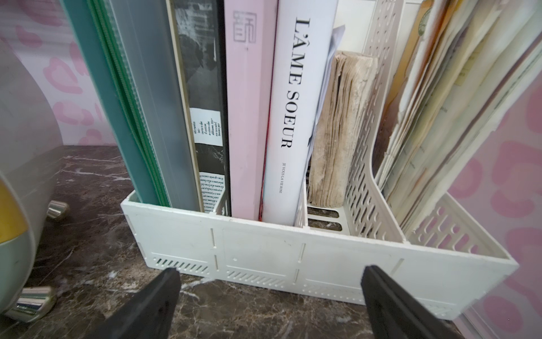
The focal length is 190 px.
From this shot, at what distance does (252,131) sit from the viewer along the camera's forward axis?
0.433 feet

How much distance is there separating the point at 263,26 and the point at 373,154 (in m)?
0.199

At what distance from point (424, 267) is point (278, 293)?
0.135 m

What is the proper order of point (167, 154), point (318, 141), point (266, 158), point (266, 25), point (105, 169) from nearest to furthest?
1. point (266, 25)
2. point (167, 154)
3. point (266, 158)
4. point (318, 141)
5. point (105, 169)

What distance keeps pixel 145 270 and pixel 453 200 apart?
13.39 inches

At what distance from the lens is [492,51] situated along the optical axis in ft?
0.461

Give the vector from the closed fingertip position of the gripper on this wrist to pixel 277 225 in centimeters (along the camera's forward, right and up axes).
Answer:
(6.2, 0.7, 0.8)

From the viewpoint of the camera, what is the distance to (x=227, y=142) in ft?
0.457

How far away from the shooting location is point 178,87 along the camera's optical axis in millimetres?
172

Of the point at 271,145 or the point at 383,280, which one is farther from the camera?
the point at 271,145

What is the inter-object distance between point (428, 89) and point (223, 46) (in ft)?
0.607

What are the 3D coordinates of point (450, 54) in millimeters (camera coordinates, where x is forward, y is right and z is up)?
(155, 149, 88)

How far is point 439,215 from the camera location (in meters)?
0.212

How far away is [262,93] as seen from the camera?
0.425 ft

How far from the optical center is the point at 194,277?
20.7cm

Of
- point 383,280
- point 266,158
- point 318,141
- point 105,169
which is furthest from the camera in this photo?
point 105,169

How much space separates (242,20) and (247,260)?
17.5 centimetres

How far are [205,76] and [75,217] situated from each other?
26.8cm

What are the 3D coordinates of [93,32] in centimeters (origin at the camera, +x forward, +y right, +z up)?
(11.2, -10.3, 7.6)

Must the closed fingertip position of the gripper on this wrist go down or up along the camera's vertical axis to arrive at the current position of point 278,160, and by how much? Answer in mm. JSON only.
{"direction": "up", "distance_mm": 60}

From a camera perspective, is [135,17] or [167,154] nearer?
[135,17]

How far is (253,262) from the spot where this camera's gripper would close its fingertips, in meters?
0.094

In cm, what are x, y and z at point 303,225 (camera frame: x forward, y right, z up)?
(18.1, 3.3, -4.9)

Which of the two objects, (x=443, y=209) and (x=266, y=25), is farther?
(x=443, y=209)

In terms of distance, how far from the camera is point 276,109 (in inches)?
6.88

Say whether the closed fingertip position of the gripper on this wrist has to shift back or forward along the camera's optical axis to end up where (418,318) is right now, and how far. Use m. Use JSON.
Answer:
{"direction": "back", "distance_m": 0.032}

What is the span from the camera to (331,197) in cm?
28.9
